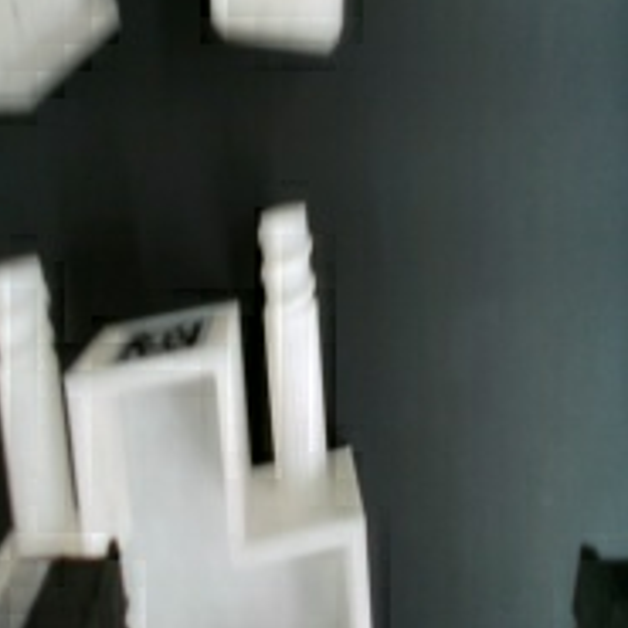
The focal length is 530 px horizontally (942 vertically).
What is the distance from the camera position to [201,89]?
15.2 centimetres

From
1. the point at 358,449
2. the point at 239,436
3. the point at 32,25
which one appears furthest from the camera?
the point at 358,449

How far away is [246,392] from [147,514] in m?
0.036

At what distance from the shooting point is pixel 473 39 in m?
0.156

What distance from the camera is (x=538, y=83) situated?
0.159 metres

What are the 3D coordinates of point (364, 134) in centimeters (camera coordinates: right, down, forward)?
(1.5, -3.0, 15.7)

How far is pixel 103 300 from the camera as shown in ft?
0.514

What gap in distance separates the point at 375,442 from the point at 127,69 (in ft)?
0.314

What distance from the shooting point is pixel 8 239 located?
15.3 cm

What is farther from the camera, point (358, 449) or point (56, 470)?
point (358, 449)

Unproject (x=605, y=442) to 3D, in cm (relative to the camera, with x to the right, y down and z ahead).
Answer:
(9.4, 2.3, 17.3)

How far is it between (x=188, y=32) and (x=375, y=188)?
0.059 m

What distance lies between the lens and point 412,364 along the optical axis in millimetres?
166

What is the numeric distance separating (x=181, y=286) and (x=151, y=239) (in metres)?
0.012

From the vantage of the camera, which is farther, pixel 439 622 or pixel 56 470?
pixel 439 622

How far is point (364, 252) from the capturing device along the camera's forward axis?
0.161m

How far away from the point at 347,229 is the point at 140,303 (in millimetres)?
62

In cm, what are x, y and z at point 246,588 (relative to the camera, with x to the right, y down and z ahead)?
(-2.1, 4.8, 16.6)

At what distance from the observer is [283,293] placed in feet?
0.463

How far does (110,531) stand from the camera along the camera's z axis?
0.472 ft

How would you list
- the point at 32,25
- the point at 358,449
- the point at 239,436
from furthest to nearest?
the point at 358,449, the point at 239,436, the point at 32,25

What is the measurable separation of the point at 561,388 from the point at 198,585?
11.9 centimetres

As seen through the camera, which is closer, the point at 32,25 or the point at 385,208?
the point at 32,25
